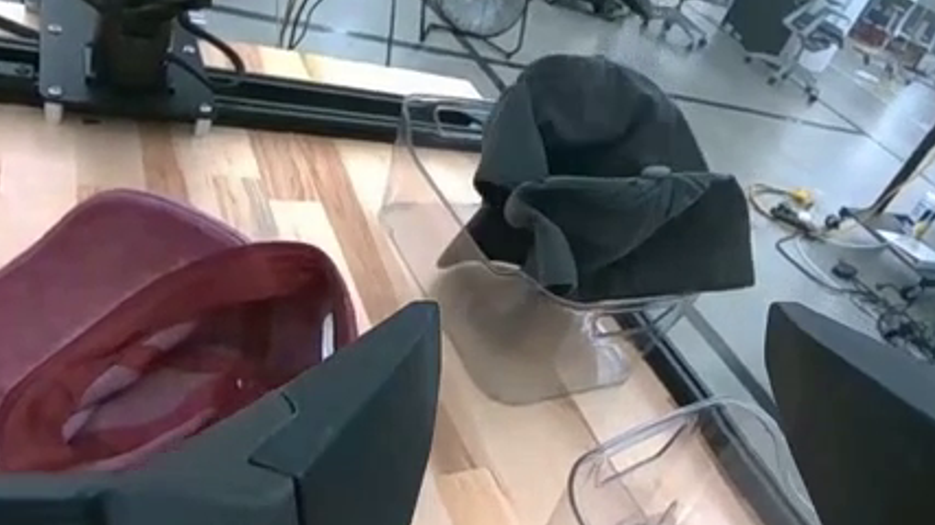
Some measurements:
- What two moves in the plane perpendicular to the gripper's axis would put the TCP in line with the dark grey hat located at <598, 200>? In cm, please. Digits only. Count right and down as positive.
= (2.6, 9.3)
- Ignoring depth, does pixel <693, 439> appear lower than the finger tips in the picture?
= yes
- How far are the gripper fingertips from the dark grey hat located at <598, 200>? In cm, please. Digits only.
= 32.1
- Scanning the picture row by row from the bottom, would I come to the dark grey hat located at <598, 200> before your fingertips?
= no
